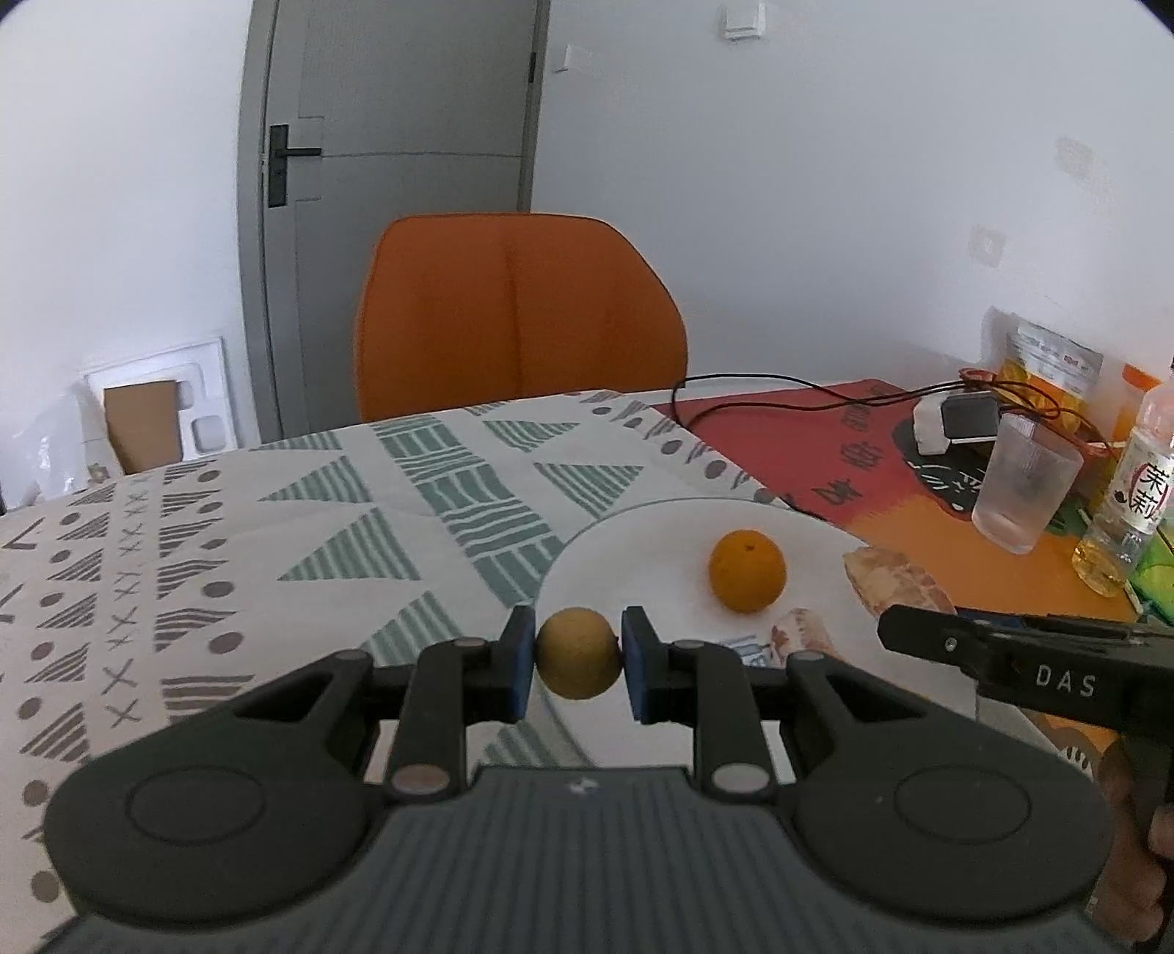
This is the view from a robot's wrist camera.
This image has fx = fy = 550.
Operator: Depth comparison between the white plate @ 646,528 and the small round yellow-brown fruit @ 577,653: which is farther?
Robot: the white plate
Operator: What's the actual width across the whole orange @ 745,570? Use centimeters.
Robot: roughly 4.1 centimeters
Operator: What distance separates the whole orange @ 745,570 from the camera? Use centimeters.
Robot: roughly 26.0 centimeters
